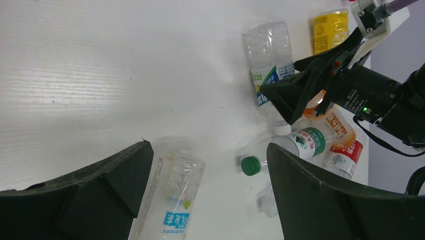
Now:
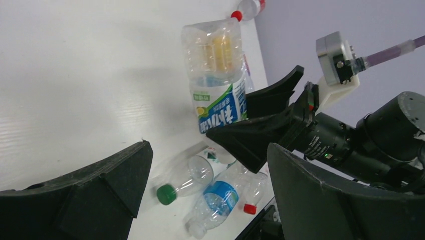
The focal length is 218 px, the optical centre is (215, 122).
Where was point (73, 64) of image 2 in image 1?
[193, 27]
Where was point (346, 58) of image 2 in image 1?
moved
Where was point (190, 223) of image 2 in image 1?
[263, 200]
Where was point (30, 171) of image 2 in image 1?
[150, 115]
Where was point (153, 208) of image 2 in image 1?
[234, 176]
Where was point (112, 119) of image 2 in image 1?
[215, 84]
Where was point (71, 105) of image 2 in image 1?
[186, 64]
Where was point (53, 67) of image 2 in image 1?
[178, 27]
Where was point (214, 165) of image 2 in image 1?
[301, 150]
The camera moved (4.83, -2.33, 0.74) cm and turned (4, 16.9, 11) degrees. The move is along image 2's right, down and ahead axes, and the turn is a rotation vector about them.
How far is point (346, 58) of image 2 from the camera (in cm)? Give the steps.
Match in image 1: it moved, so can't triangulate
Depth by eye ≈ 19.1 cm
